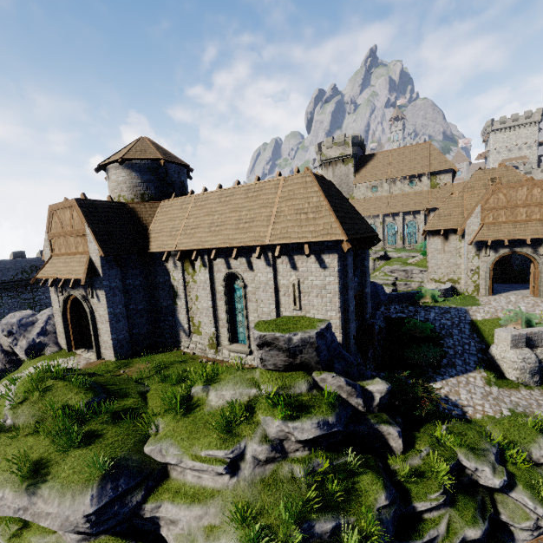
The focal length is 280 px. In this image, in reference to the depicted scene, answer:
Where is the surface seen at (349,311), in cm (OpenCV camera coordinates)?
(337, 175, 1207)

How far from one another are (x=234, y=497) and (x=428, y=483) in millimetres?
5928

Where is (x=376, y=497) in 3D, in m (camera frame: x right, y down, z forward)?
(2.85, 6.12, 7.50)

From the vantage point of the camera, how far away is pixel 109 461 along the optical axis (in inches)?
295

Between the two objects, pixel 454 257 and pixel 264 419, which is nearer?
pixel 264 419

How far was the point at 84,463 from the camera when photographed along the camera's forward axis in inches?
296

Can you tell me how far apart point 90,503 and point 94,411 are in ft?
9.31

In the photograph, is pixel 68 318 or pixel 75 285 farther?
pixel 68 318

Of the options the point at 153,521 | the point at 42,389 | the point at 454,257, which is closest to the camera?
the point at 153,521

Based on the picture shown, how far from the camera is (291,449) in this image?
8.10 meters

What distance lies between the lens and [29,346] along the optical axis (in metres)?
17.4

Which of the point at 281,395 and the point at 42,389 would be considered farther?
the point at 42,389

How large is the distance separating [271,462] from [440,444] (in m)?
6.16

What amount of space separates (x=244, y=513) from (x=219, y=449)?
152 centimetres

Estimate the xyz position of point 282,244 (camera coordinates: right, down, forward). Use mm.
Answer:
(462, -1180, 11995)

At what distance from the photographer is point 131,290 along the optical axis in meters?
16.3

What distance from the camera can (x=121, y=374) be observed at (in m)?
13.7

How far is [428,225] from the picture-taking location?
90.3 feet

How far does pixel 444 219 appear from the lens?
27131 mm

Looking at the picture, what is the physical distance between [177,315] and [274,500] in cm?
1131

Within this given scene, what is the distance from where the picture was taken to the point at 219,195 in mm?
15554

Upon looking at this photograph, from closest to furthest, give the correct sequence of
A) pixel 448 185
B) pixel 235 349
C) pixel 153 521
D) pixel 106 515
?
1. pixel 106 515
2. pixel 153 521
3. pixel 235 349
4. pixel 448 185

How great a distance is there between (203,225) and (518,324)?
20048mm
